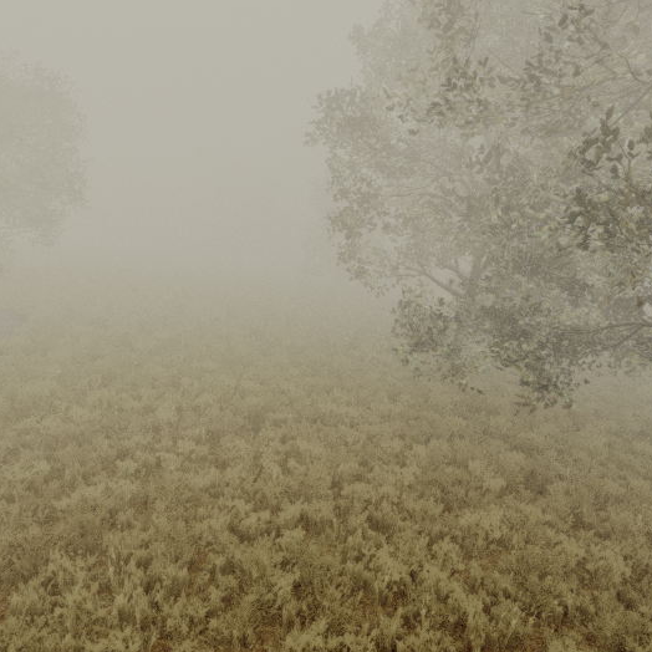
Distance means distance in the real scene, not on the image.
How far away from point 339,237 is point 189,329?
99.9 ft

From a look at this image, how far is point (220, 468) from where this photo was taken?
818 centimetres

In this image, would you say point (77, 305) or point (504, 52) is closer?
point (504, 52)

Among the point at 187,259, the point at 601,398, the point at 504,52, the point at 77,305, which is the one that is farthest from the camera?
the point at 187,259

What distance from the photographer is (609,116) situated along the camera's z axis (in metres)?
5.66

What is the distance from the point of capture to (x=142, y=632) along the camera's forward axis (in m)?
4.62

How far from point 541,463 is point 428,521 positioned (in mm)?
4238

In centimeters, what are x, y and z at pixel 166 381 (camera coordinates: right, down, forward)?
(-458, 157, 1157)

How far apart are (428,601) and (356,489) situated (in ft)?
7.61

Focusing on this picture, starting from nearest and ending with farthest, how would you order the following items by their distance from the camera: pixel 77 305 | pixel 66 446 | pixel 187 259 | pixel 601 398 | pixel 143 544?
pixel 143 544, pixel 66 446, pixel 601 398, pixel 77 305, pixel 187 259

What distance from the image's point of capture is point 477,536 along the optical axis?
6831mm

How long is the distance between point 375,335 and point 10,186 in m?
19.1

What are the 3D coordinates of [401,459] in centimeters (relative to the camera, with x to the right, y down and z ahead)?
(173, 306, 930)

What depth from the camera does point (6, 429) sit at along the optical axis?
8.00 meters

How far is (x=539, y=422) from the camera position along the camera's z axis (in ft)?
39.7

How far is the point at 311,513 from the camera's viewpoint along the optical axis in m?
6.77

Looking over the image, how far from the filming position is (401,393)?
41.2 feet

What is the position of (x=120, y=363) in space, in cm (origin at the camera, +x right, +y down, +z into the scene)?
(-642, 116, 1257)

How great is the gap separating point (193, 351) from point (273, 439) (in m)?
6.06

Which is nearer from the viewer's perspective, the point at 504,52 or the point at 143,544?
the point at 143,544

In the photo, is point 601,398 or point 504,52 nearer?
point 504,52

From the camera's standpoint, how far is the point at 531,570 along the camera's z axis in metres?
6.19
